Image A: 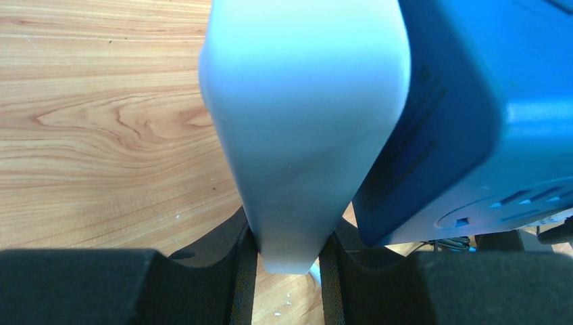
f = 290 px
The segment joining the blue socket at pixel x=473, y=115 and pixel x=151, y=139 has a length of 193 mm.
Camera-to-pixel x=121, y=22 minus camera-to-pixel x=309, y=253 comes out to 92 mm.
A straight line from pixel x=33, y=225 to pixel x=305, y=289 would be 166 mm long.
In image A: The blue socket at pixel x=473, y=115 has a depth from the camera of 43 mm.
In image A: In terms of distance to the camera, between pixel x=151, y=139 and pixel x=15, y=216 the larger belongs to pixel x=151, y=139.
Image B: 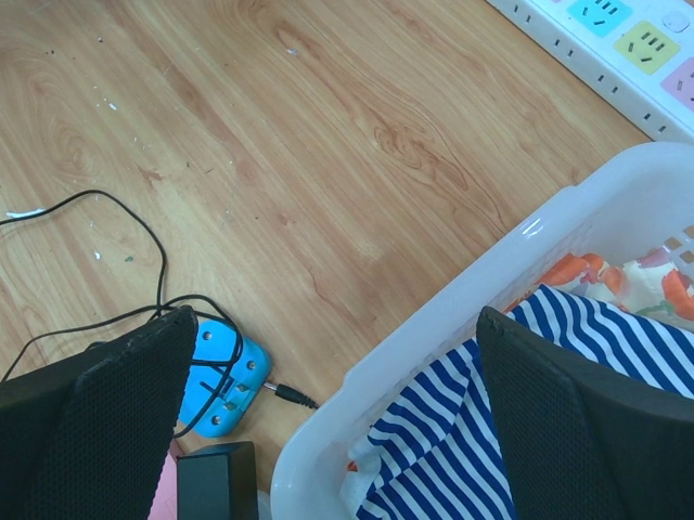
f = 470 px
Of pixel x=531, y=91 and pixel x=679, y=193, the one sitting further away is pixel x=531, y=91.
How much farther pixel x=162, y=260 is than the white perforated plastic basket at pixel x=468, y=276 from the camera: 125 mm.
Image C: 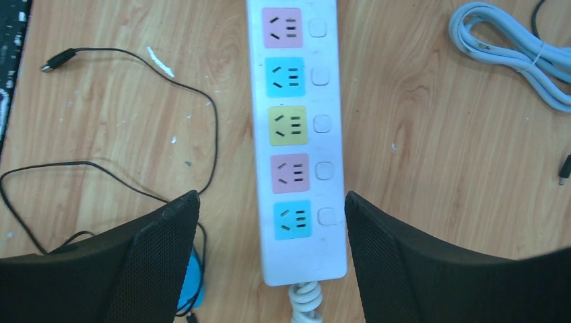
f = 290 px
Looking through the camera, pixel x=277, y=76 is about 249 mm away.
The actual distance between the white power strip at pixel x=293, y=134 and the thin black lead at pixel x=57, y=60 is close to 209 mm.
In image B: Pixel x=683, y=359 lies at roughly 235 mm from the camera.
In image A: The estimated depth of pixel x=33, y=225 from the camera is 146 mm.
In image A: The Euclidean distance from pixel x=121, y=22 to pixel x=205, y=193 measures 142 mm.
